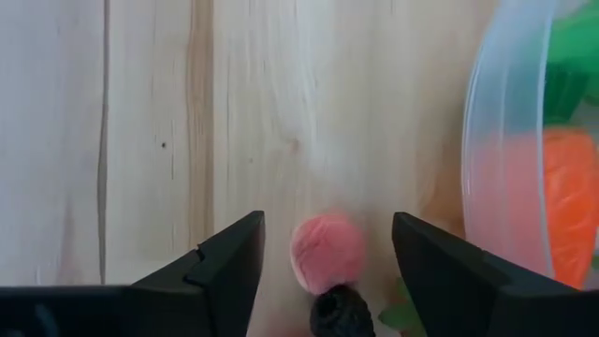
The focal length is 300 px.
### How much distance separates the camera from the point at (336, 146) (millimeters)?
132 mm

### If you measured straight from the point at (66, 182) to the point at (415, 31) with a ruler, what would you get (millimeters)?
163 mm

### Give an estimate of the distance between the point at (122, 101) and the point at (336, 146). In millimeters, please.
92 mm

### Find the depth of the point at (469, 42). In millimeters, please.
139 mm

### Estimate the camera's range to the point at (359, 159). In millimeters, please.
132 mm

### Checking: how far is the point at (176, 94) from my camera right now (millimeters)?
128 mm

